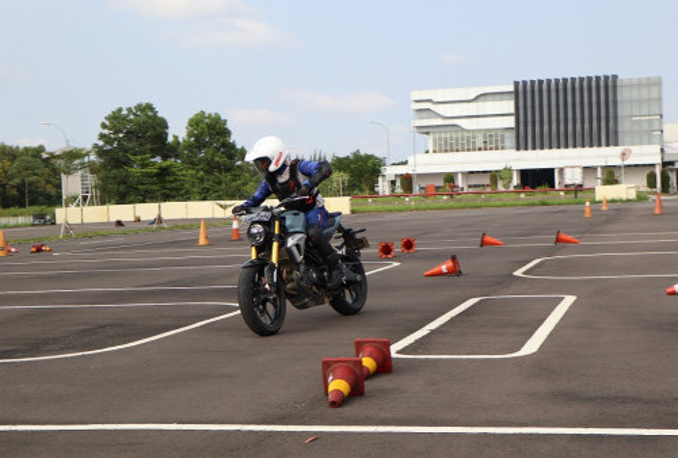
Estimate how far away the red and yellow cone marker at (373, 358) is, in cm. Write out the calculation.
Opposite edges: (367, 338), (367, 378)
Real span across the view ≈ 29.2 cm
Apparent span = 378 - 338 = 40 px
Focal length ≈ 910 px
Distance = focal length × real span / apparent span = 910 × 29.2 / 40 = 664.3 cm
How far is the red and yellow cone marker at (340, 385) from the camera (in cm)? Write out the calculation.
Opposite edges: (337, 357), (337, 407)
Real span across the view ≈ 31.8 cm
Apparent span = 407 - 357 = 50 px
Distance = focal length × real span / apparent span = 910 × 31.8 / 50 = 578.8 cm
